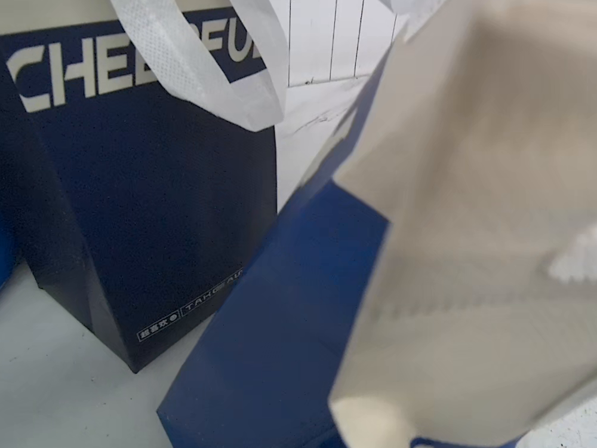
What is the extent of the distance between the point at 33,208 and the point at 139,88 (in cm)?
8.9

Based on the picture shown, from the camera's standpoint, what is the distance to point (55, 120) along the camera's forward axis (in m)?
0.185

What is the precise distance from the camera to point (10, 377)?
271mm

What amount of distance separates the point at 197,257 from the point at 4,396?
0.121 m

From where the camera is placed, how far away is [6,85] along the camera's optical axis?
0.596 feet

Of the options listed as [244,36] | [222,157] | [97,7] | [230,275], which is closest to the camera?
[97,7]

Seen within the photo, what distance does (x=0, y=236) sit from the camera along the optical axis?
29.6 centimetres

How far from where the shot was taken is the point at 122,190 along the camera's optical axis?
21.4 centimetres

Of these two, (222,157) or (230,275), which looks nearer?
(222,157)

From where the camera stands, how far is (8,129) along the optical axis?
0.678 ft

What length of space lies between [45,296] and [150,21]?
212 millimetres

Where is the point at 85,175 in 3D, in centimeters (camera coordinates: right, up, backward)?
(-8.7, 1.9, -20.1)

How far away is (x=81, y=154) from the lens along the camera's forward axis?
19.6 centimetres

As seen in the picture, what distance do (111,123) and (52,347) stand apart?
6.17 inches

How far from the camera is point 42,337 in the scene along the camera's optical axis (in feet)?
0.952

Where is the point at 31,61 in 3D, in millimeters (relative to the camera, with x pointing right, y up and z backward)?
(-91, 53, -173)

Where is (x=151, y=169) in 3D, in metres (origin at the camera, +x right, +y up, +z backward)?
(-0.067, 0.024, -0.218)

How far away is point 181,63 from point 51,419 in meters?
0.196

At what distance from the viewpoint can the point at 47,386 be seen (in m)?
0.267

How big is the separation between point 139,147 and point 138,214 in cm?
3.3

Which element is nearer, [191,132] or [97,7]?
[97,7]

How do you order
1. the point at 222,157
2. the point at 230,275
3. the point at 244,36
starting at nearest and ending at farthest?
the point at 244,36, the point at 222,157, the point at 230,275

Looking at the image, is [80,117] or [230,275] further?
[230,275]
